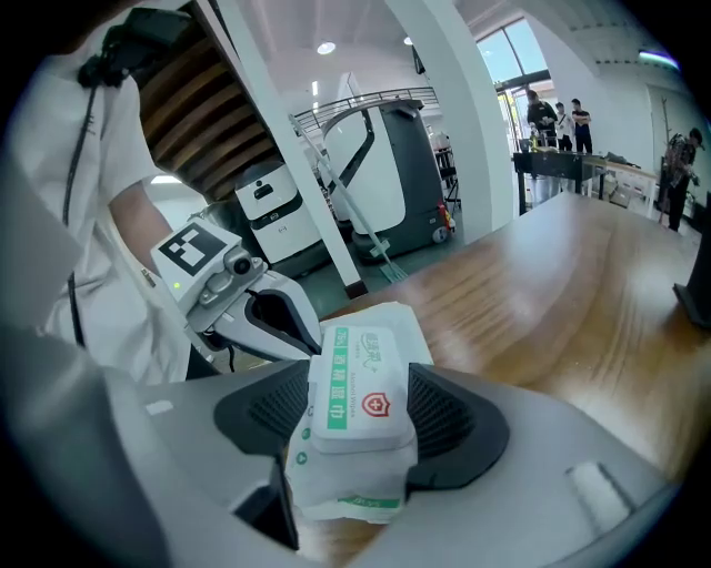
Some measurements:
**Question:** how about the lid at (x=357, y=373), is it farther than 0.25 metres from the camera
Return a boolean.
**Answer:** false

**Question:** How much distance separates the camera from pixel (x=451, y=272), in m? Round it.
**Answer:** Maybe 0.25 metres.

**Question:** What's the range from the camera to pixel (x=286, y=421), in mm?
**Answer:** About 66 millimetres.

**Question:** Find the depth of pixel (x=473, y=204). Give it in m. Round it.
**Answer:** It's about 0.79 metres away.

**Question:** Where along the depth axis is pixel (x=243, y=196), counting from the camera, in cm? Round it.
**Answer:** The depth is 113 centimetres.

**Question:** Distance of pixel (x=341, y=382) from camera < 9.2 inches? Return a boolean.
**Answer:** true

